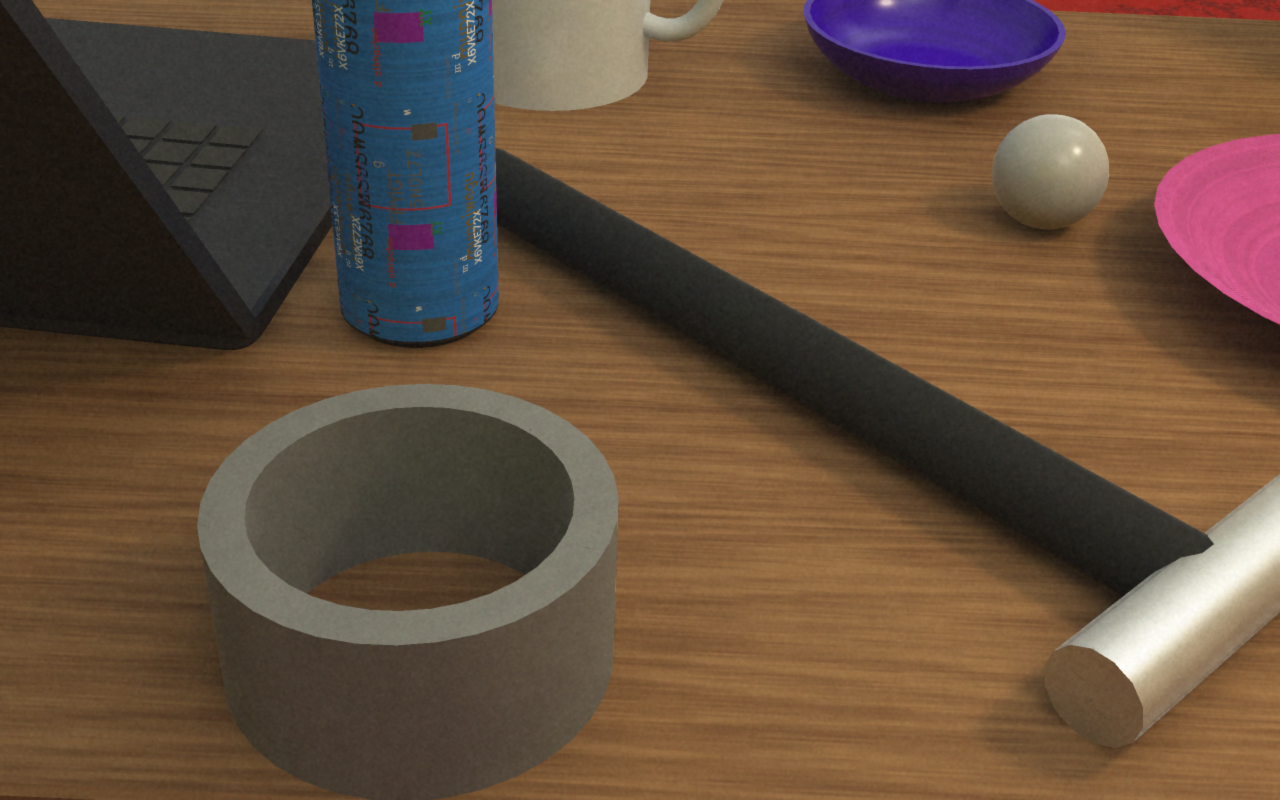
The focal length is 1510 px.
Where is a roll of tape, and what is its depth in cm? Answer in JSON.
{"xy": [423, 667], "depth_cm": 31.8}
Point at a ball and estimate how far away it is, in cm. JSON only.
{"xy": [1050, 171], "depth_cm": 55.0}
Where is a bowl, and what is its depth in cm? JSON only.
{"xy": [936, 44], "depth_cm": 72.0}
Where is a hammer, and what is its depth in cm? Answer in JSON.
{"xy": [961, 455], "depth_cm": 42.2}
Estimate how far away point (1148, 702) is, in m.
0.347
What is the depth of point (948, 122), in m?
0.657
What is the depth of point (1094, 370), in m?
0.497
